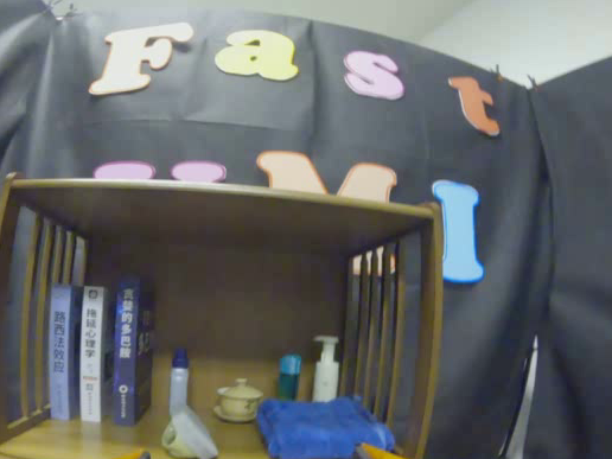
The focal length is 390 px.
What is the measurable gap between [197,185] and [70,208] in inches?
8.37

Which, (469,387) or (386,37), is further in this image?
(386,37)

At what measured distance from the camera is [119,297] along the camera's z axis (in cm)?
54.5

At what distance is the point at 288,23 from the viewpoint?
3.946 feet

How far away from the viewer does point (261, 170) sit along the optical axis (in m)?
0.956

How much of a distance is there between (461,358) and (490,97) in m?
1.083

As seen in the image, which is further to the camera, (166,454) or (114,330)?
(114,330)

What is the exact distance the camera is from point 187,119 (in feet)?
3.165

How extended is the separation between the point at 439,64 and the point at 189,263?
122.3 centimetres

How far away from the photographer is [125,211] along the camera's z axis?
1.704 feet

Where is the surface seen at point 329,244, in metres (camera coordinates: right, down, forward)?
(0.042, 0.031, 0.713)

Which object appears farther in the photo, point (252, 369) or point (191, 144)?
point (191, 144)

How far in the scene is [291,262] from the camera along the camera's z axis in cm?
80.2

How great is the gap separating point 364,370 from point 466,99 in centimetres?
113.4

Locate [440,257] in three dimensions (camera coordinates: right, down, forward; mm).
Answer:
(172, 35, 477)

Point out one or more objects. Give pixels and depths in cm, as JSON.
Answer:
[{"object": "shelf roof", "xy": [209, 203], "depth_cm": 49.3}, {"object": "lidded ceramic cup", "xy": [240, 401], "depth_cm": 59.0}, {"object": "folded blue towel", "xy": [322, 428], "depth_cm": 45.6}, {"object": "countertop", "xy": [80, 446], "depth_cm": 36.6}]

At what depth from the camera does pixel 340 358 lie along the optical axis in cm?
72.8

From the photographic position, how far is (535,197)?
3.727 feet
